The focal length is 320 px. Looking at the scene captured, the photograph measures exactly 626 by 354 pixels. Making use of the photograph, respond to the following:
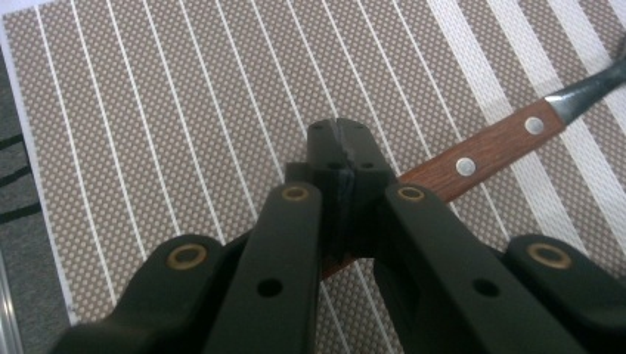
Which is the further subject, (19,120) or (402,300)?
(19,120)

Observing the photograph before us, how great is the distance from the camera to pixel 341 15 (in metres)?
0.120

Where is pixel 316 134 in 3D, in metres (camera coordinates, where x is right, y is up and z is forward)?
(0.001, 0.013, 0.098)

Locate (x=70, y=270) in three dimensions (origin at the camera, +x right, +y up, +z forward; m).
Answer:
(-0.076, -0.029, 0.100)

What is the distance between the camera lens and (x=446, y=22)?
0.396ft

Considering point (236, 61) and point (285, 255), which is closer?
point (285, 255)

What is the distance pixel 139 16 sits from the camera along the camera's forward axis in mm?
117

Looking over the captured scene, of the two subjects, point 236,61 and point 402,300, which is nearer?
point 402,300

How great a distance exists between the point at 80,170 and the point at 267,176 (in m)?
0.062

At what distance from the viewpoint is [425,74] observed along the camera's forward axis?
117mm

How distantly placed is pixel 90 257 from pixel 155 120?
4.9cm

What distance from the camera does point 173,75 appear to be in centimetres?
11.3

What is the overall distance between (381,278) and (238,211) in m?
0.050

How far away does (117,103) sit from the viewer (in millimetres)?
110

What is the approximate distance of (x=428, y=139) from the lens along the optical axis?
112 mm

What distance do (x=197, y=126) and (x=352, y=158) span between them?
5.7 cm

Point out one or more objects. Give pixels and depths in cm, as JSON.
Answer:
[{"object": "utensil", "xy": [501, 145], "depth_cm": 10.8}]

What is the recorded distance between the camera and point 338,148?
9.2 centimetres
